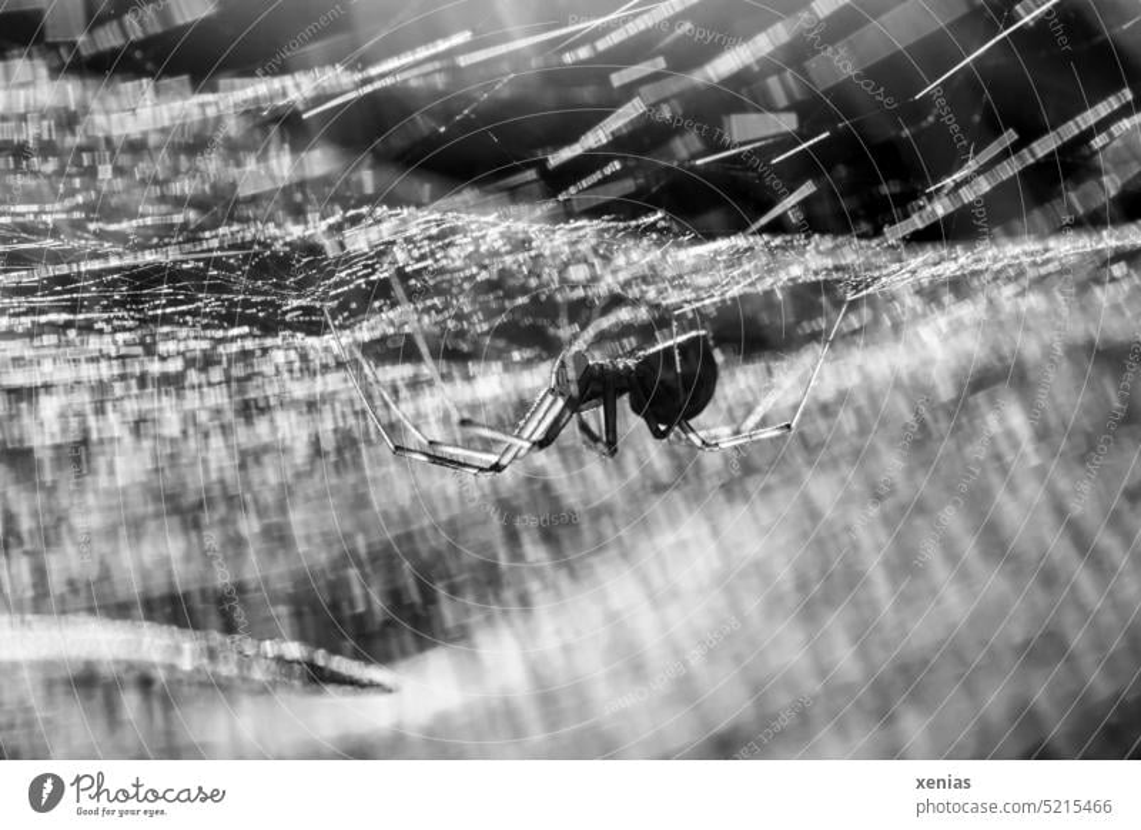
Input: Along the viewing direction, how far away is the spider located at (586, 390)? (in cm) A rough figure will do.
Output: Around 4 cm.
